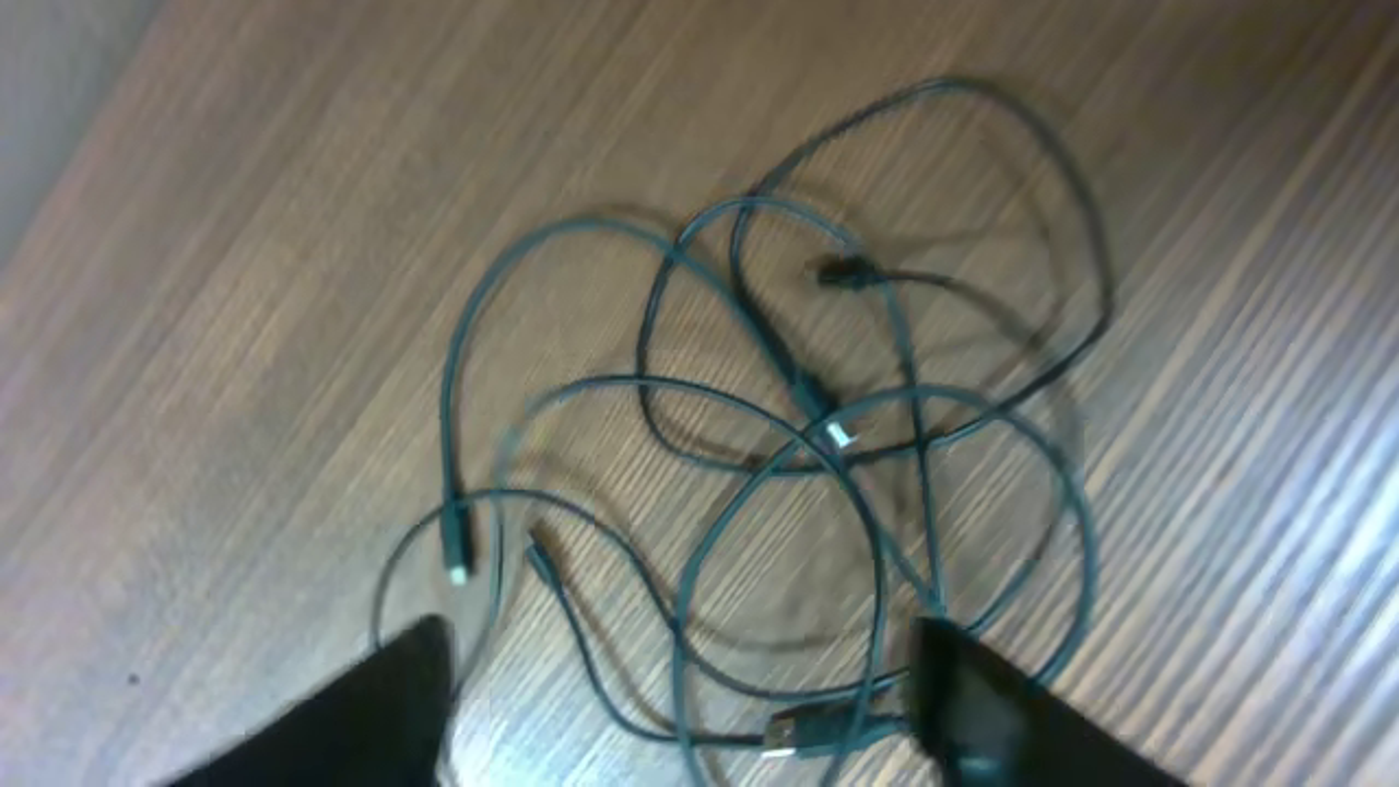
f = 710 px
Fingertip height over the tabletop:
7.0 inches
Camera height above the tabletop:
10.7 inches
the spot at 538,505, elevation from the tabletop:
0.0 inches
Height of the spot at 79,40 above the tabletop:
0.7 inches
